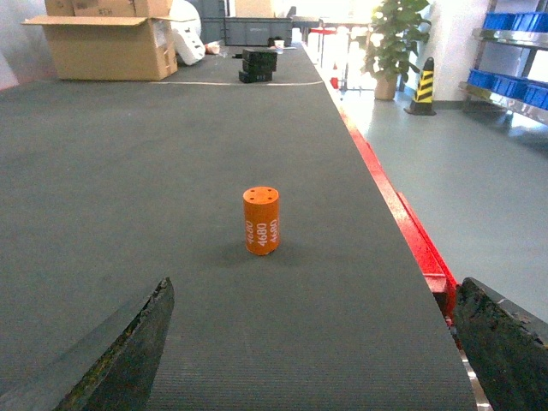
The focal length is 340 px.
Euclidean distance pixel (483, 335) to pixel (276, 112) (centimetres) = 103.0
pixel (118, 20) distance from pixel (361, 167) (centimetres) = 120.1
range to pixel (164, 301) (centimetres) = 9.2
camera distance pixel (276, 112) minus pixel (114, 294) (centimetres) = 67.1
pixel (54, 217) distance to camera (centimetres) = 51.9
